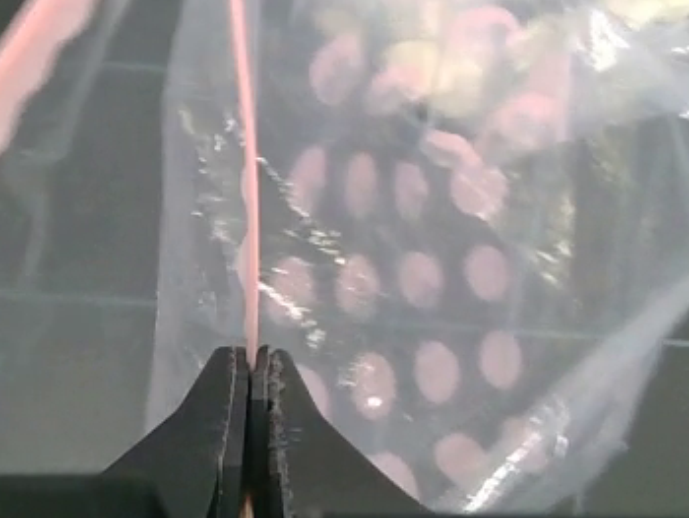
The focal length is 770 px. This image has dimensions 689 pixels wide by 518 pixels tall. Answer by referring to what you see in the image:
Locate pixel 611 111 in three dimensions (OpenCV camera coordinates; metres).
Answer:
(0.120, -0.067, 0.363)

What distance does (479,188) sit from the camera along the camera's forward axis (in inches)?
14.25

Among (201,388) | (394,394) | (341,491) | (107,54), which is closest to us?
(341,491)

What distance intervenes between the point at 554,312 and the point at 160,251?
0.619ft

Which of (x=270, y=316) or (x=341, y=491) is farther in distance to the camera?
(x=270, y=316)

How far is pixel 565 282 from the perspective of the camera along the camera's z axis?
37.6cm

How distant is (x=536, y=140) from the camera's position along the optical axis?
361 mm

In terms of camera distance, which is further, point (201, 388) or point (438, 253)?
point (438, 253)

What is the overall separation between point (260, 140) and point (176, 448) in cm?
27.3

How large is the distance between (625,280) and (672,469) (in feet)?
0.327

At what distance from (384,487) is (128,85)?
0.979 ft

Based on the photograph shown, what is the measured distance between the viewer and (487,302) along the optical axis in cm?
37.2

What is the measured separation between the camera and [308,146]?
0.353 m

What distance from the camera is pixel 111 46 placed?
1.120 ft

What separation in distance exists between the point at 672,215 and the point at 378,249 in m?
0.139

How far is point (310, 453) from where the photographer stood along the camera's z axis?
92mm

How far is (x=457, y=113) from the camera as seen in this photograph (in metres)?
0.354

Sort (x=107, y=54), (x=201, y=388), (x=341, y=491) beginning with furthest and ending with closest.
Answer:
(x=107, y=54)
(x=201, y=388)
(x=341, y=491)

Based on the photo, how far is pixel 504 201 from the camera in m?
0.365

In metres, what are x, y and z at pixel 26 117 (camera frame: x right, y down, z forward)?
(-0.146, -0.065, 0.341)

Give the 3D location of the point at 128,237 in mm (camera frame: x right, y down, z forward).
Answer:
(-101, -10, 353)

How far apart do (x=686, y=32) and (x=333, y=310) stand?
0.201 m

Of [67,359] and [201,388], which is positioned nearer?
[201,388]
